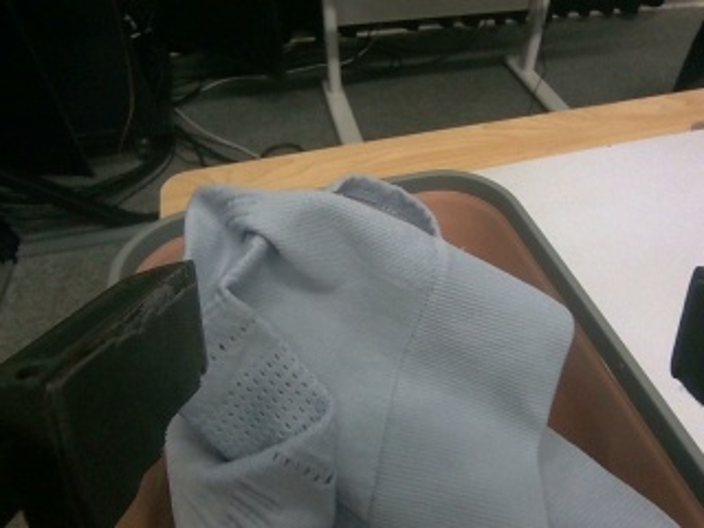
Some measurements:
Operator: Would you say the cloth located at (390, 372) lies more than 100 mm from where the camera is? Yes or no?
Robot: Yes.
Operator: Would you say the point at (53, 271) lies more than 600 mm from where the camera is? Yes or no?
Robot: Yes.
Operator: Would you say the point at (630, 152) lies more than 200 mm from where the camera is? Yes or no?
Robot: Yes.
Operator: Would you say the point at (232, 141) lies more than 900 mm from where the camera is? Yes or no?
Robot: Yes.
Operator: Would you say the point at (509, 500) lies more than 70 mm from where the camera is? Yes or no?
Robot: Yes.
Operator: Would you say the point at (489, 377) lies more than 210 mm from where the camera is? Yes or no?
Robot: No.
